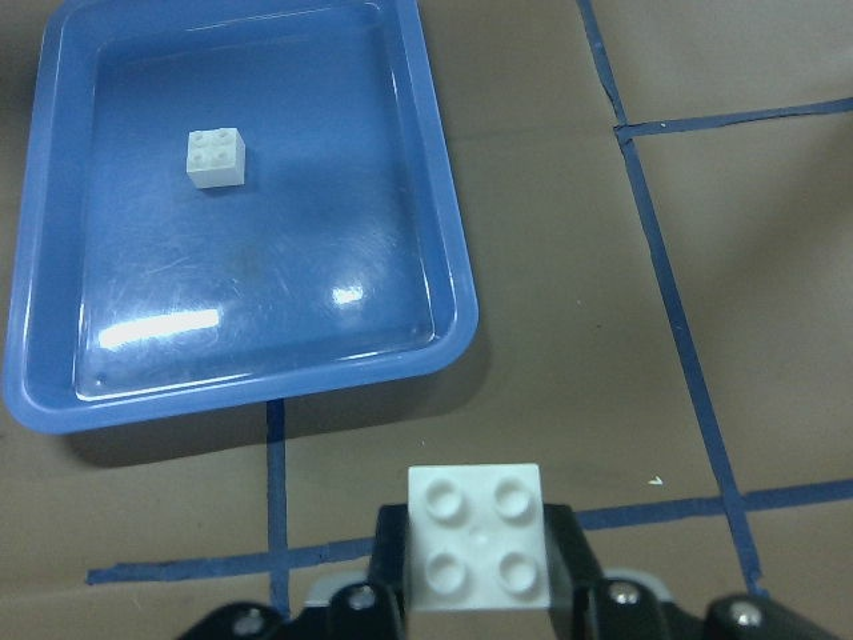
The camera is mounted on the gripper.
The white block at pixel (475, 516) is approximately 3.2cm in width.
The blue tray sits 38.3cm from the camera.
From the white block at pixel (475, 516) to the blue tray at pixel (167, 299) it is 30.0cm.
